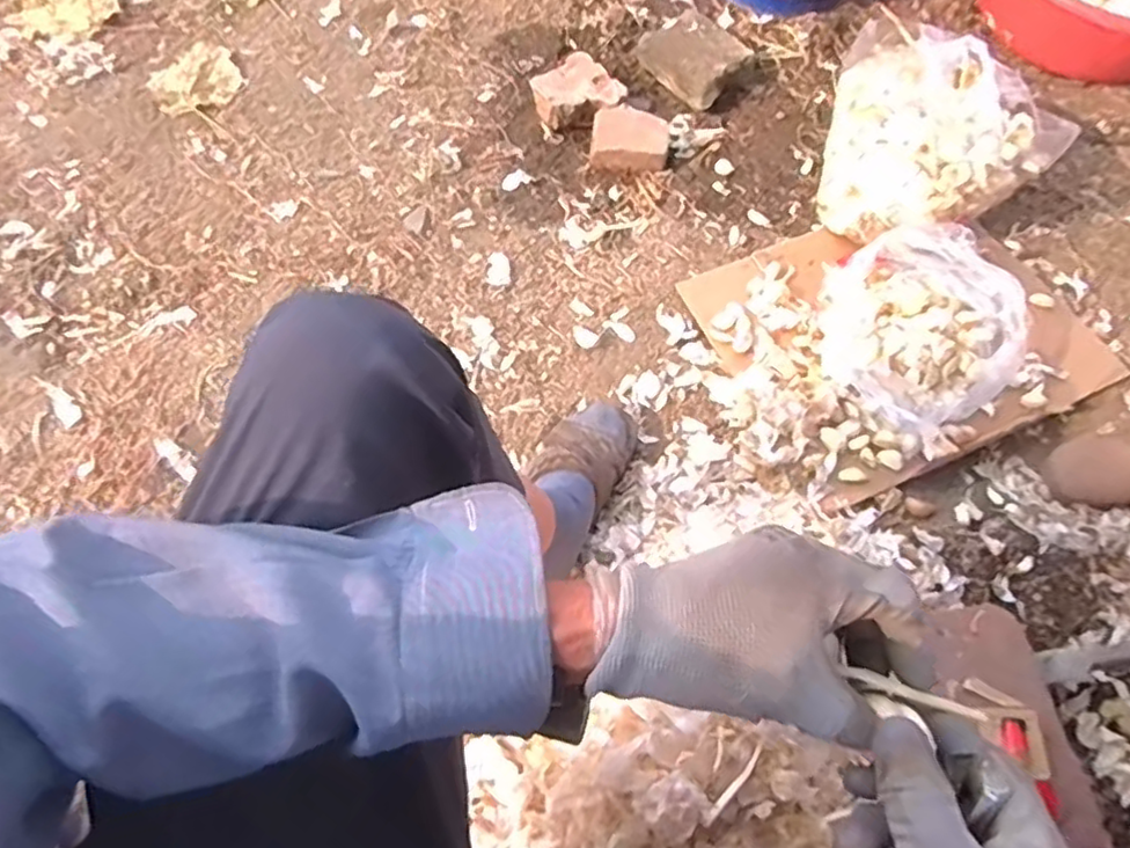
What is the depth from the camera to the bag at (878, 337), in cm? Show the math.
Edge pixels: (924, 225), (924, 440)
True size across the line of sight ~ 27.9 cm
Size in the image = 440 - 225 = 215 px
Focal length ~ 730 px
Depth = focal length * true size / size in the image = 730 * 27.9 / 215 = 94.7 cm
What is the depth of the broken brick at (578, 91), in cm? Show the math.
Edge pixels: (541, 123), (624, 85)
True size across the line of sight ~ 14.8 cm
Size in the image = sqrt((624 - 541)**2 + (123 - 85)**2) = 91 px
Depth = focal length * true size / size in the image = 730 * 14.8 / 91 = 118.7 cm
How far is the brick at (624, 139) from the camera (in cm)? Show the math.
Edge pixels: (590, 138), (670, 138)
True size across the line of sight ~ 12.4 cm
Size in the image = 670 - 590 = 80 px
Depth = focal length * true size / size in the image = 730 * 12.4 / 80 = 113.2 cm
